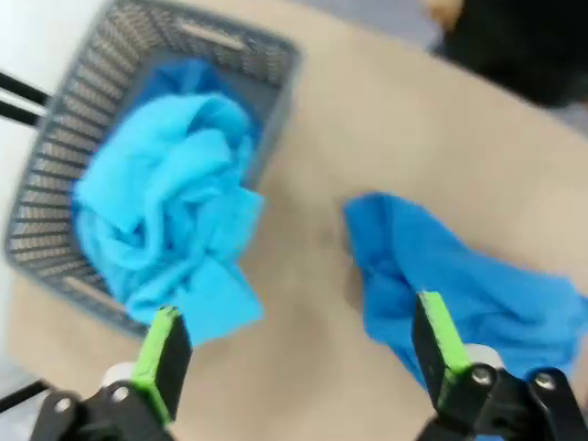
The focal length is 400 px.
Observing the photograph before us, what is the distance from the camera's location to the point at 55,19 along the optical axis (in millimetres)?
802

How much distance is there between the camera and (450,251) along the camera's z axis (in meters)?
0.353

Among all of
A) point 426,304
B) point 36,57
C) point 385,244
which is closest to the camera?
point 426,304

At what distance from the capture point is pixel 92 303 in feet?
1.211

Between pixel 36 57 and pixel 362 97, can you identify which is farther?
pixel 36 57

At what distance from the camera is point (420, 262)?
1.149ft

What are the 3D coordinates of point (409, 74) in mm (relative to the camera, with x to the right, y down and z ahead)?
(140, -179, 452)

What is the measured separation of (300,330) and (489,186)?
0.927ft

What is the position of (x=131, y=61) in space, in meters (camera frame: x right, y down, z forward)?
(-0.189, -0.183, 0.412)

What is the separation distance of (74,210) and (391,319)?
381 mm

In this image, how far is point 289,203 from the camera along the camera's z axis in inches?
17.69

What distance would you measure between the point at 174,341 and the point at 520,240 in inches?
17.69

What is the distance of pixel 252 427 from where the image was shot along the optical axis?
1.451 ft

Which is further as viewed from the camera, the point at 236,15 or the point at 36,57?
the point at 36,57

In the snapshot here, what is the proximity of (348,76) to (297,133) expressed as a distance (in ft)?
0.309

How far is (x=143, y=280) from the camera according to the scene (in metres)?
0.320

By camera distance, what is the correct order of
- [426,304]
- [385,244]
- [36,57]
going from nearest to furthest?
[426,304]
[385,244]
[36,57]

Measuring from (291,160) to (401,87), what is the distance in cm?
16.0

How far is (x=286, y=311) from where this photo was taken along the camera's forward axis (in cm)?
44.5

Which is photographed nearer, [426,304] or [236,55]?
[426,304]

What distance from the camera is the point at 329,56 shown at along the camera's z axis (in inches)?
17.93

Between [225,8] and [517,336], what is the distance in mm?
502

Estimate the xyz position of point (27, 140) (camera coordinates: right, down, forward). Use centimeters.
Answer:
(-61.2, -18.1, 76.1)
